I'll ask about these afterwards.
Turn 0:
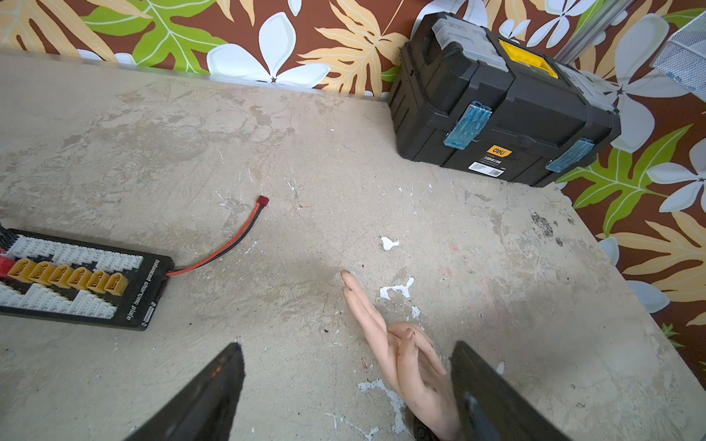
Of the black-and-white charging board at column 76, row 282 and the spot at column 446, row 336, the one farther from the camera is the spot at column 446, row 336.
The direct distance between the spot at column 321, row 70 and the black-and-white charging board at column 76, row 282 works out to 49.2 centimeters.
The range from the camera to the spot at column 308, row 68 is 50.9 centimeters.
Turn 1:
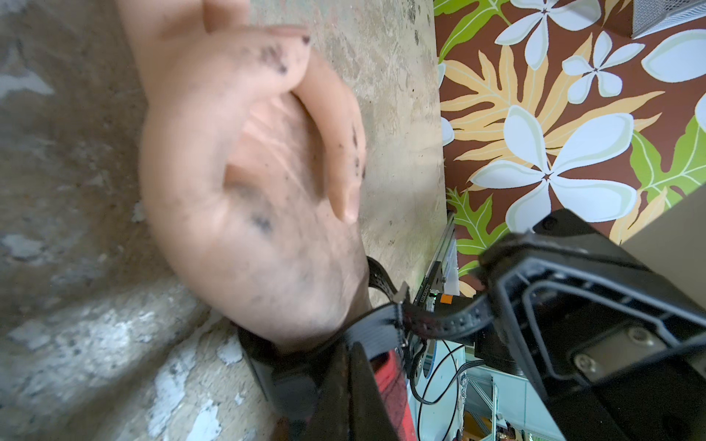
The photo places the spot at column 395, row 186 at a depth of 29.2 centimeters.
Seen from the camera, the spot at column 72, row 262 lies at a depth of 7.2 centimeters.
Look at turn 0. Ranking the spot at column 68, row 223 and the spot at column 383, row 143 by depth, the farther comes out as the spot at column 383, row 143.
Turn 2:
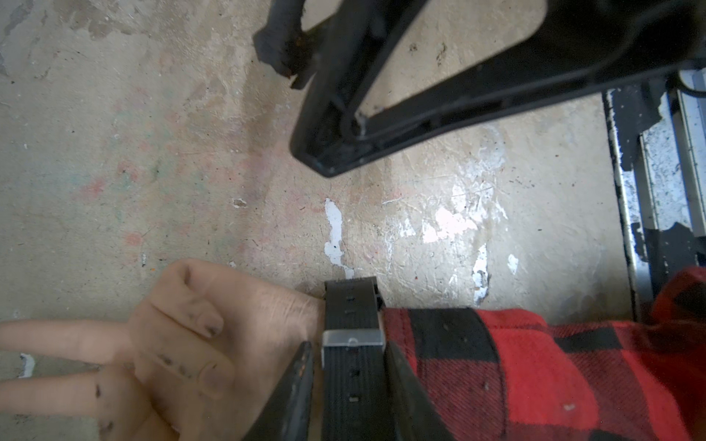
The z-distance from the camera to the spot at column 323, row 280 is 16.0 centimeters.
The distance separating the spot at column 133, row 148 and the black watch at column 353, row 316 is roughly 19.4 centimeters.
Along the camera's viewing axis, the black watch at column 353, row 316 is 9.7 centimeters out.
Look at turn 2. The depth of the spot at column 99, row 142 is 17.8 centimeters.
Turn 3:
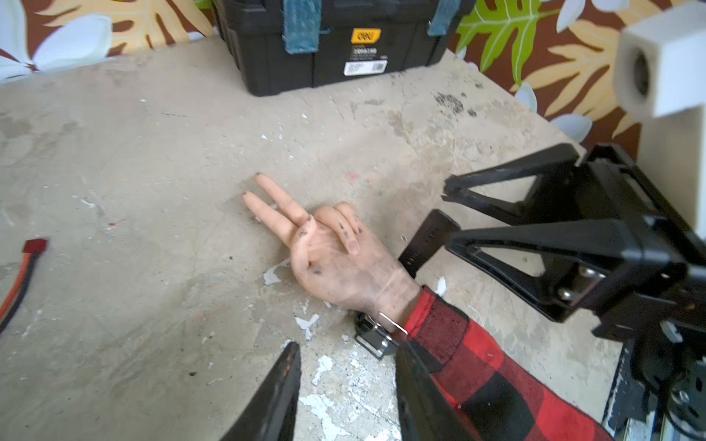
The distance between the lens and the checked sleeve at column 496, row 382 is 17.8 centimeters.
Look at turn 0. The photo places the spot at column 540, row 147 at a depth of 46.8 centimeters.
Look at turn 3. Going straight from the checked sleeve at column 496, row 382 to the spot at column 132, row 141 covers 43.4 centimeters.
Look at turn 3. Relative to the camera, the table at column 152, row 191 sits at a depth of 27.2 centimeters.
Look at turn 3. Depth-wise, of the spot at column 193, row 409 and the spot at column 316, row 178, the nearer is the spot at column 193, row 409.
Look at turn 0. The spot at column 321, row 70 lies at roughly 52.2 centimeters from the camera.
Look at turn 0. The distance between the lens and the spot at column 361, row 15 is 45.7 centimeters.
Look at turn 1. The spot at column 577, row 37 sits 42.6 centimeters from the camera.
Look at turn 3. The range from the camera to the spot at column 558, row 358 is 26.8 centimeters.
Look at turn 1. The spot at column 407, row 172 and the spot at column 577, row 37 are 40.6 centimeters apart.
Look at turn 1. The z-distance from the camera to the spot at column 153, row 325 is 8.9 centimeters.
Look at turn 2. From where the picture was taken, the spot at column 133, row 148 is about 17.7 centimeters away.
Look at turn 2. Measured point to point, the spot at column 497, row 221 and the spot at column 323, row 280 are 12.1 centimeters apart.
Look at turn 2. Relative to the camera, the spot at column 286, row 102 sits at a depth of 17.9 centimeters.
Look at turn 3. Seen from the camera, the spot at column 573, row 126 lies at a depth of 52.4 centimeters.
